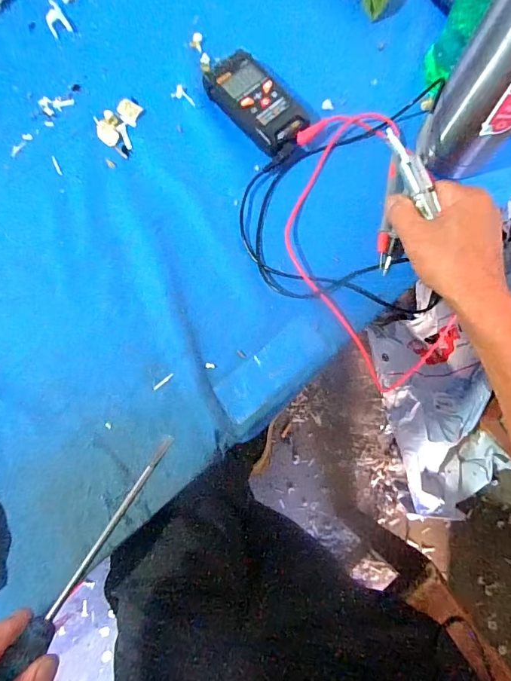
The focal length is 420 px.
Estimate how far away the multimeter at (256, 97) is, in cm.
44.3
